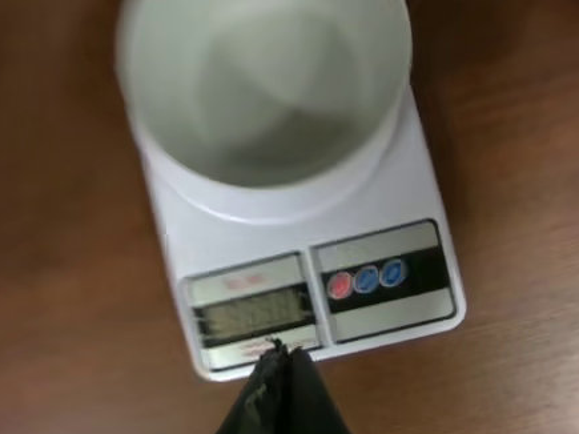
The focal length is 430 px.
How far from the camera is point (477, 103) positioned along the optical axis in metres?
0.250

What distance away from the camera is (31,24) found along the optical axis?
28.4 cm

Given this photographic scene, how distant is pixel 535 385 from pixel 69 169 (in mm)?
306

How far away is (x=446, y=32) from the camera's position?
0.254 metres

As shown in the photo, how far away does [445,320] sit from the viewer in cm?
23.1

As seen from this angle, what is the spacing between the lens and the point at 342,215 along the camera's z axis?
0.760 ft

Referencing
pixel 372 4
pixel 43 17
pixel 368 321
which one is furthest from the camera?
pixel 43 17

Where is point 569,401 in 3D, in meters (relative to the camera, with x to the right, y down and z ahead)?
(0.156, 0.103, 0.236)

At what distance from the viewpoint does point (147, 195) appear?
0.881 ft

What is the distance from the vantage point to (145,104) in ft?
0.616

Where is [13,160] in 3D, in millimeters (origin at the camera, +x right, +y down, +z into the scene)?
(-178, -37, 280)

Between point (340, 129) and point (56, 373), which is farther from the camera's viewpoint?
point (56, 373)

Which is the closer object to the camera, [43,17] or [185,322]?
[185,322]

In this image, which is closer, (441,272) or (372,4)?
(372,4)

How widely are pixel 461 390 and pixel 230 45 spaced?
0.227 meters

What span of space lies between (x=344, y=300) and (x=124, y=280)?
0.135 m

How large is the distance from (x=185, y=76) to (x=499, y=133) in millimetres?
178

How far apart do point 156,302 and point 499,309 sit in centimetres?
20.2

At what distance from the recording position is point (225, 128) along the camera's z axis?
220 mm

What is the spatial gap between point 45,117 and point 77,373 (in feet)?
0.536

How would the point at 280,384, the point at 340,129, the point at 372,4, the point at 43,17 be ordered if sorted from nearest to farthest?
the point at 280,384 → the point at 372,4 → the point at 340,129 → the point at 43,17

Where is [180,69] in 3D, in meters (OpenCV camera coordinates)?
(-0.054, -0.073, 0.215)

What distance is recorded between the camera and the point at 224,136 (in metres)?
0.219
